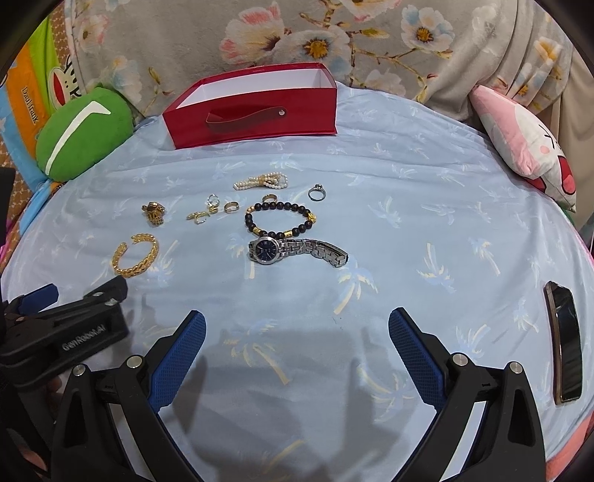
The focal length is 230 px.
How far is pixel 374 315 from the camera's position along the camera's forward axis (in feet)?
0.545

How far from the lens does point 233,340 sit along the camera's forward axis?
0.154 meters

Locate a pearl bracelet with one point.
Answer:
(262, 181)

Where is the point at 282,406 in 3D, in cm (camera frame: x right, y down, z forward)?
(-1.0, 10.2, 12.3)

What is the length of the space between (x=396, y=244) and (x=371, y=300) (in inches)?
2.84

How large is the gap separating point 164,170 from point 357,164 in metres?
0.318

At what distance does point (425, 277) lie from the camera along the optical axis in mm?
187

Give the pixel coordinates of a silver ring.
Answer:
(316, 193)

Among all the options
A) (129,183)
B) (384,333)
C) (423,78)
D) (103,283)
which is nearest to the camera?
(384,333)

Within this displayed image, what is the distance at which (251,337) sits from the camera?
0.156m

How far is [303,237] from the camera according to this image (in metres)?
0.223

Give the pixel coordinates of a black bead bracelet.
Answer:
[282,218]

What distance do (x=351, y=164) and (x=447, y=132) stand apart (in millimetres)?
381

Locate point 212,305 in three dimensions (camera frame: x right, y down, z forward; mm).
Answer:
(-69, 46, 174)

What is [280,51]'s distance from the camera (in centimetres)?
44.9

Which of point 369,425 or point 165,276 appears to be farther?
point 165,276

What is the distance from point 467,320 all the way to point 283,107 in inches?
15.64

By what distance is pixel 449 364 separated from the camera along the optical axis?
6.3cm

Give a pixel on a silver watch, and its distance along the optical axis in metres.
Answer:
(295,250), 0.209 metres

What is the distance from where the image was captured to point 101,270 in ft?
0.642

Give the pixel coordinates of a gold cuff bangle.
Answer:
(135, 254)

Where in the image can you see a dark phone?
(564, 340)

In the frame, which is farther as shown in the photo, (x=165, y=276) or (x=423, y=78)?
(x=423, y=78)
